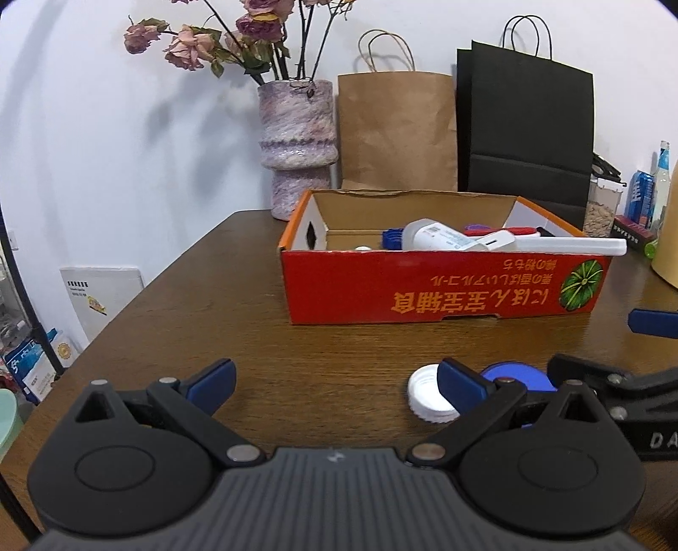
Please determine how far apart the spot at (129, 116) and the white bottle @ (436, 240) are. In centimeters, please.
74.4 cm
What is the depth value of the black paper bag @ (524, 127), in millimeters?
410 mm
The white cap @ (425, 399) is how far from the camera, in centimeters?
17.4 cm
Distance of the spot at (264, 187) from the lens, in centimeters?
62.4 cm
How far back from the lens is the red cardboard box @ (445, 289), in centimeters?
25.0 cm
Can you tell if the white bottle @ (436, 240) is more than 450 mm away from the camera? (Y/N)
N
